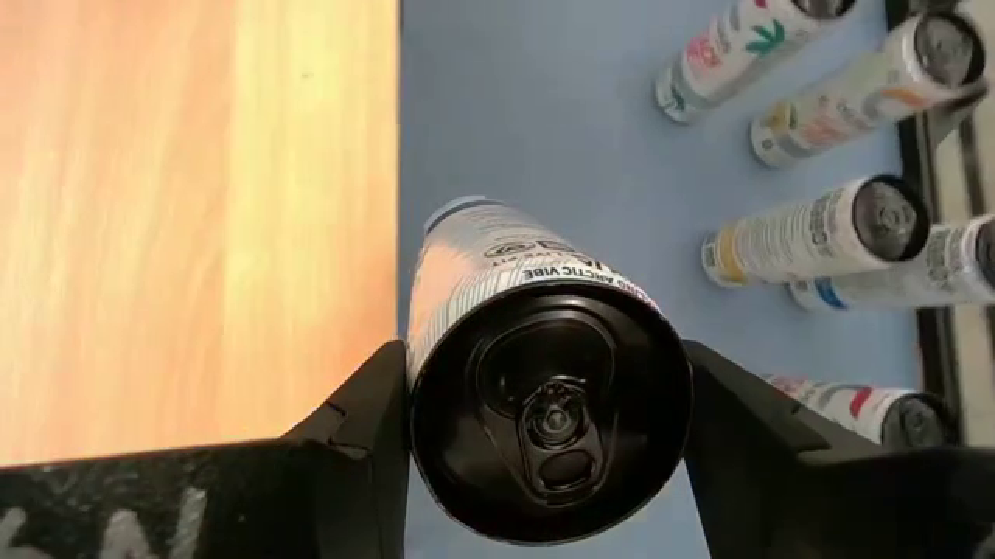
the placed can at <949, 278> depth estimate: 0.314 m.
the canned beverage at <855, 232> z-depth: 0.291 m.
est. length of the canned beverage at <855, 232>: 0.151 m.
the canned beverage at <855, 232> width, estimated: 0.049 m.
